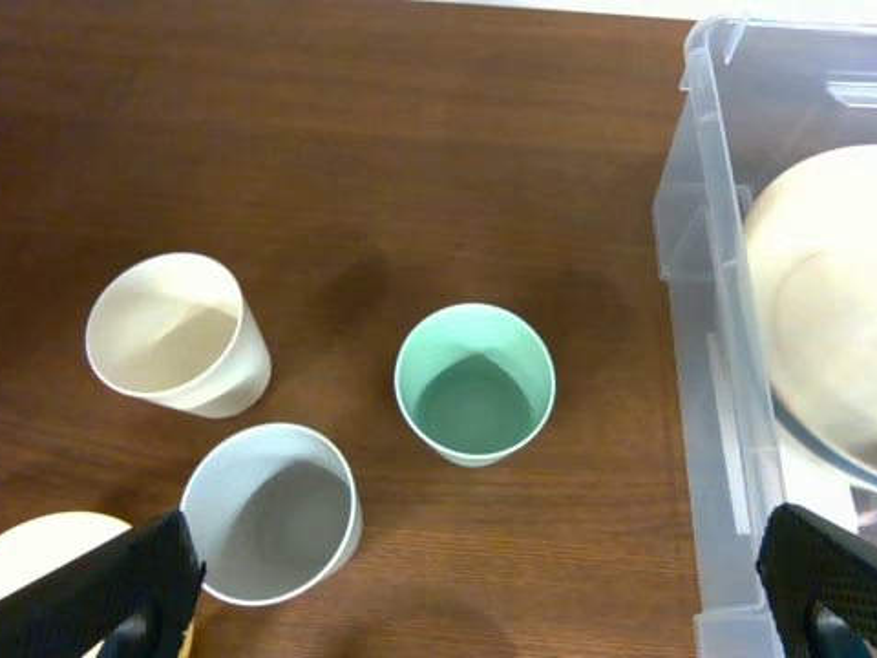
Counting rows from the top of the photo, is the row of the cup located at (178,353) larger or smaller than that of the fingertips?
Smaller

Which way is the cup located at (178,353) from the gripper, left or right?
Left

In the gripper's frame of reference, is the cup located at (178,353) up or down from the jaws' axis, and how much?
Down by 0.086 m

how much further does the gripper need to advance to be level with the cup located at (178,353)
0.222 m

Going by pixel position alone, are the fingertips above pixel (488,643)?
Yes

